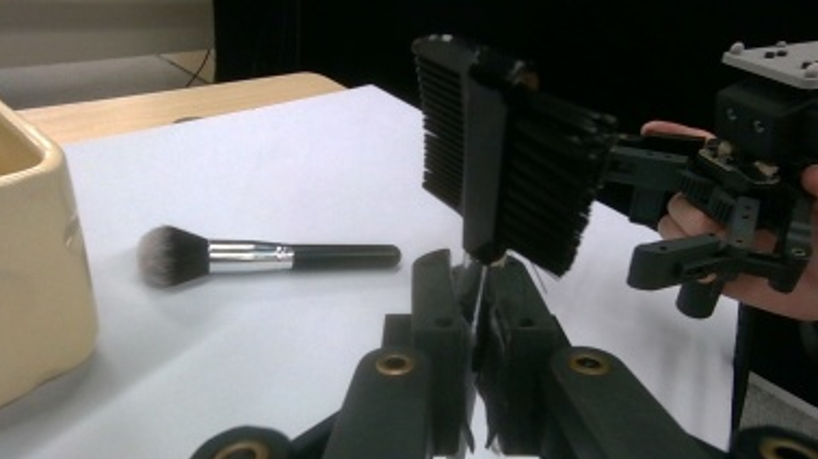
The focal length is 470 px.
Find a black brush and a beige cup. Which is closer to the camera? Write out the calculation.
Black brush: pixel (182, 256), depth ~ 27.0 cm
Beige cup: pixel (29, 319), depth ~ 18.2 cm
Depths: 18.2 < 27.0
Answer: beige cup
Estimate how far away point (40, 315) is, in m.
0.185
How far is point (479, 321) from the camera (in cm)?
9.0
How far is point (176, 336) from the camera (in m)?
0.251
